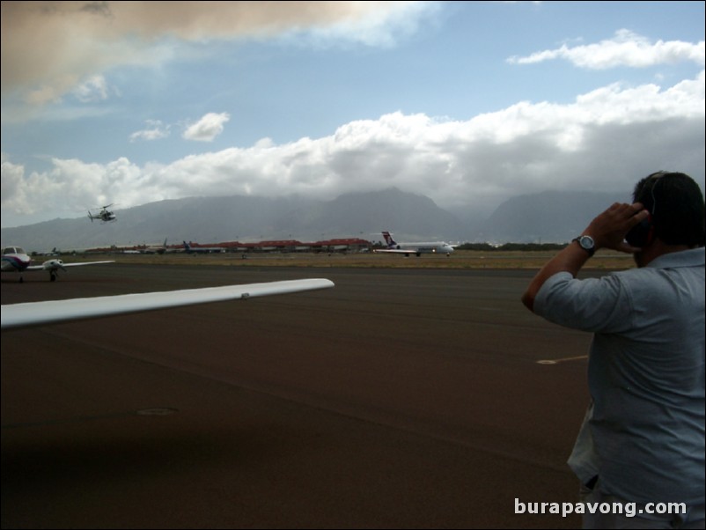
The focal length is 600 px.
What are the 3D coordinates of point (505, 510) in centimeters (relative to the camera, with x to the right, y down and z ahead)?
(107, 173, 422)

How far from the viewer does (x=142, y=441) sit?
5844 mm

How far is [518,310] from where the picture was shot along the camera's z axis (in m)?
16.7

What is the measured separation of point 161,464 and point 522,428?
11.4ft

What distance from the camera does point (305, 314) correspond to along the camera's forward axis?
17.0m

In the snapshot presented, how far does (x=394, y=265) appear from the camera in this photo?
5059cm

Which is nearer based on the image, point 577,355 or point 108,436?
point 108,436

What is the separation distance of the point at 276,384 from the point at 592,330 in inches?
264

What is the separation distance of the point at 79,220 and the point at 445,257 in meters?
51.0

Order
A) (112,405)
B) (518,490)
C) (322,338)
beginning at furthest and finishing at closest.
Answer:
(322,338) → (112,405) → (518,490)

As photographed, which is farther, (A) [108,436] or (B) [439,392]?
(B) [439,392]

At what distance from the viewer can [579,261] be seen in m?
2.11

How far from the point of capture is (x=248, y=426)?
6.29 m

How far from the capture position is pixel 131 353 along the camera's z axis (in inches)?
436

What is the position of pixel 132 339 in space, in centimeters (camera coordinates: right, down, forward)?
(-472, 159, 1285)

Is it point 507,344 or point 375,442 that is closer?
point 375,442

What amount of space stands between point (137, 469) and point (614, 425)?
13.9ft

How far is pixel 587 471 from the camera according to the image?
7.00 feet

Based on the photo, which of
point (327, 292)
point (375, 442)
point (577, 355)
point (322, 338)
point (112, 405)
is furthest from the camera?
point (327, 292)

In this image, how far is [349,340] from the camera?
12078 mm

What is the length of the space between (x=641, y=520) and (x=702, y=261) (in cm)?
89

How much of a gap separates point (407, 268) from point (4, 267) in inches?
1007

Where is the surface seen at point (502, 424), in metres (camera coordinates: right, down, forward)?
(1.54, 1.65, 6.18)
